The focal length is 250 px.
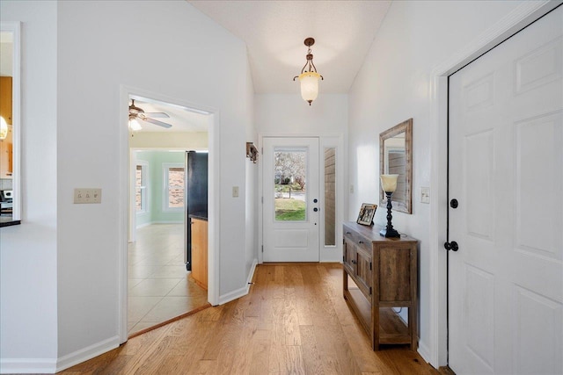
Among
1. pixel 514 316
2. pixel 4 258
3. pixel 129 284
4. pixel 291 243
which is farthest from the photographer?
pixel 291 243

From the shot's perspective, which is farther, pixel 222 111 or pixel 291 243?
pixel 291 243

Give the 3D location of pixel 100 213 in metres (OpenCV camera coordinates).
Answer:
(-1.37, 0.20, 1.88)

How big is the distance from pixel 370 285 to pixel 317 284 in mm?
1358

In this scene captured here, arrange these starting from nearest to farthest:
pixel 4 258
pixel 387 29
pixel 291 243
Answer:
pixel 4 258 → pixel 387 29 → pixel 291 243

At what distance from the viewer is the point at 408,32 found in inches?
80.4

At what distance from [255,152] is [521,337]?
3.00m

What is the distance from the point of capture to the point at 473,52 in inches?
54.2

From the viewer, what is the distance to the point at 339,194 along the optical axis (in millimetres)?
4059

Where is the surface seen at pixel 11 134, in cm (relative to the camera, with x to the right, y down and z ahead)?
(-189, -37, 173)

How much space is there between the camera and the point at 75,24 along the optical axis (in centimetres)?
176

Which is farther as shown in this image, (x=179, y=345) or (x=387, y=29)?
(x=387, y=29)

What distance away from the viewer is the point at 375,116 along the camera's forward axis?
2.83 meters

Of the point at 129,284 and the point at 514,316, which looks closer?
the point at 514,316

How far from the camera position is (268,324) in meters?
2.26

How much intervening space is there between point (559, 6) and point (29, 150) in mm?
2989

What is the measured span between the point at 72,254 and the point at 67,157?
0.69 metres

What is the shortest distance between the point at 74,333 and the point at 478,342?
2.66m

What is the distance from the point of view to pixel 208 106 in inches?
100

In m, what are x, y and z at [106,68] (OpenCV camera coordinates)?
(-1.34, -0.92, 1.89)

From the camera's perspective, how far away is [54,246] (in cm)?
170

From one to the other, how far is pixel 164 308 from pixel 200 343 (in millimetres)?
782

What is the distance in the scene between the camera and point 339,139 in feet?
13.4
